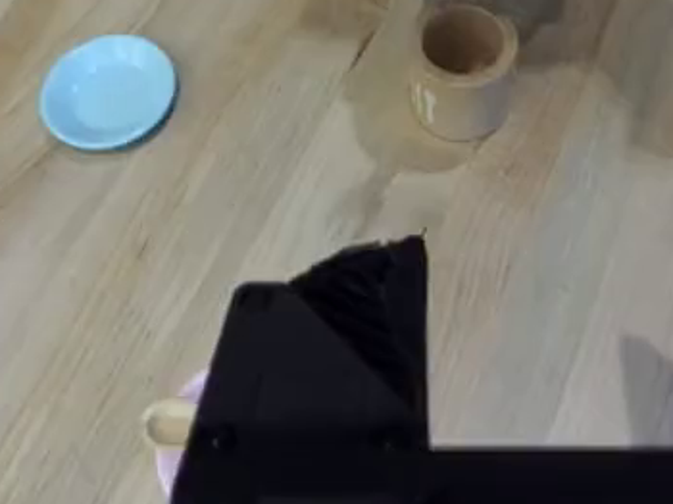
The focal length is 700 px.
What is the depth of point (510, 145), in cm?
40.7
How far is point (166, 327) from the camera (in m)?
0.365
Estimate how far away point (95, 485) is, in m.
0.333
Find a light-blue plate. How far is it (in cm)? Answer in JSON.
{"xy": [112, 83], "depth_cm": 42.4}
